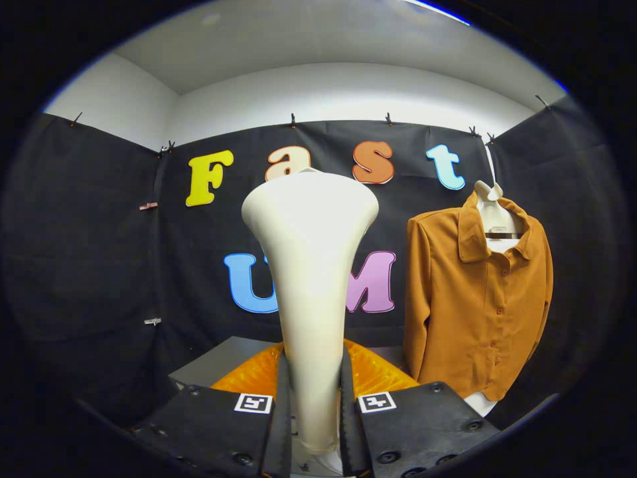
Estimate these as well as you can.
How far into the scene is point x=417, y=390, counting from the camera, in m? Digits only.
0.058
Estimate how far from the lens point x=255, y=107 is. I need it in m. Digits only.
1.050
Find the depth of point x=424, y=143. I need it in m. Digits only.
0.927
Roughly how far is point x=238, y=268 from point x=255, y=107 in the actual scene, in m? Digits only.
1.078
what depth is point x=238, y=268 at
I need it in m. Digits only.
0.939
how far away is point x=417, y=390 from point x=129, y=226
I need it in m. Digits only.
1.244
